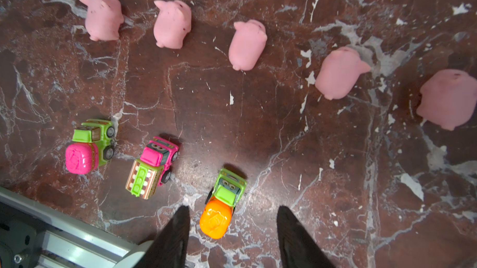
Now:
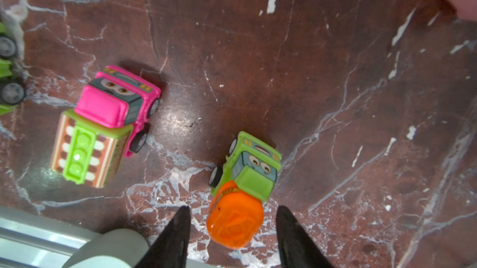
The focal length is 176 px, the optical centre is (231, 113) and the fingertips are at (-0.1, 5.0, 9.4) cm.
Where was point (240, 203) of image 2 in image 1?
[216, 206]
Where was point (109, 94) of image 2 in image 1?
[154, 150]
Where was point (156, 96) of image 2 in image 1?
[176, 150]
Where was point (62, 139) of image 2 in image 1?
[133, 172]
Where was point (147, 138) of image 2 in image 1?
[170, 175]
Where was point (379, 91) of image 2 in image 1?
[301, 139]
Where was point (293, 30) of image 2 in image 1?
[244, 111]
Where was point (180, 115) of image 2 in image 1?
[189, 160]
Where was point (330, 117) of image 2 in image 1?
[275, 156]
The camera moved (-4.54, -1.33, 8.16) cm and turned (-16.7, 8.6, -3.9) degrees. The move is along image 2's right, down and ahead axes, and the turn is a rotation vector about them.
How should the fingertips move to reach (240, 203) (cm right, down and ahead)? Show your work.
In image 1: (216, 206)
Lens distortion: small
Without the rotation = (216, 206) rotated by (16.7, -8.6, 3.9) degrees = (187, 147)
Disparity in y = 147 − 203 = -56 px
Pixels from centre = 147 − 113 = 34 px
Depth = (focal length × move down − pixels from centre × move ahead) / disparity = (176 × (-1.33) − 34 × 8.16) / (-56) = (-234.08 − 277.44) / (-56) = -511.52 / (-56) = 9.1 cm
Right of the camera ≈ 0.5 cm
Down from the camera ≈ 4.4 cm
Offset = (right, down, depth) − fingertips = (0.5, 4.4, 9.1) − (-0.1, 5.0, 9.4) = (0.6, -0.6, -0.3) cm
Would the fingertips close on that exact spot? yes
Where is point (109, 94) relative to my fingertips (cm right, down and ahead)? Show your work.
In image 1: (154, 150)
Lens distortion: small
Without the rotation = (154, 150) rotated by (16.7, -8.6, 3.9) degrees = (121, 92)
Disparity in x = 121 − 109 = 12 px
Pixels from centre = 121 − 231 = -110 px
Depth = (focal length × move right − pixels from centre × move ahead) / disparity = (176 × (-4.54) − (-110) × 8.16) / 12 = (-799.04 − (-897.6)) / 12 = 98.56 / 12 = 8.2 cm
Right of the camera = (x − centre x) × depth / focal length = (109 − 231) × 8.2 / 176 = -5.7 cm
Down from the camera = (y − centre y) × depth / focal length = (94 − 113) × 8.2 / 176 = -0.9 cm
Offset = (right, down, depth) − fingertips = (-5.7, -0.9, 8.2) − (-0.1, 5.0, 9.4) = (-5.6, -5.9, -1.2) cm
Would the fingertips close on that exact spot? no
